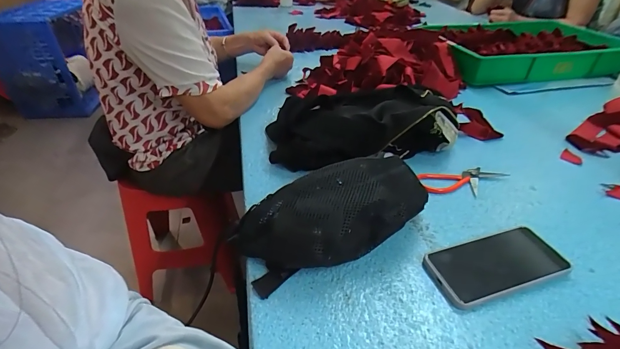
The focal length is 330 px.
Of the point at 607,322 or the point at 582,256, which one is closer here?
the point at 607,322

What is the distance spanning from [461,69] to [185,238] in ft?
3.983

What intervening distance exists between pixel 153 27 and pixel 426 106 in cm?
49.0

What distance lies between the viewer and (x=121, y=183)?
35.09 inches

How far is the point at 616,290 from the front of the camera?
38.4 centimetres

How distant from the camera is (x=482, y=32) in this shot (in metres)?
1.002

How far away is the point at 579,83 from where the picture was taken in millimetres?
870

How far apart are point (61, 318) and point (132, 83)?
0.563 meters

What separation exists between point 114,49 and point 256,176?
365mm

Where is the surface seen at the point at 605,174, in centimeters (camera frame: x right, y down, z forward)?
(50.0, 0.0, 56.0)

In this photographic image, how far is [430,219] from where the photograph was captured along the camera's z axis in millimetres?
480

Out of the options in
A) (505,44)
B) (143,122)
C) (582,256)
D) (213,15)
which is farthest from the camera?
(213,15)

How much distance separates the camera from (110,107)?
71.8 cm

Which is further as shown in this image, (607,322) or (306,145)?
(306,145)

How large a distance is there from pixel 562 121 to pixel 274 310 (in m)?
0.725

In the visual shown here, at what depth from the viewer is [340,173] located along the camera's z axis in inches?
16.58

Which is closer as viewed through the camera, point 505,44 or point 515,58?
point 515,58

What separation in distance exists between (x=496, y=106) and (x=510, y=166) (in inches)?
9.83

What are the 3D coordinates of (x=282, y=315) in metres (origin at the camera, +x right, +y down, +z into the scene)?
(-0.030, 0.155, 0.362)

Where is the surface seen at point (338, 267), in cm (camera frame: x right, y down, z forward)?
(3.6, 11.6, 41.1)

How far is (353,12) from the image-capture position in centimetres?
150.0

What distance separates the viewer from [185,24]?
1.970 feet

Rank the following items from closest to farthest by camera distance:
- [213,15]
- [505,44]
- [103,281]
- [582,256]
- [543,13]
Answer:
[103,281], [582,256], [505,44], [543,13], [213,15]
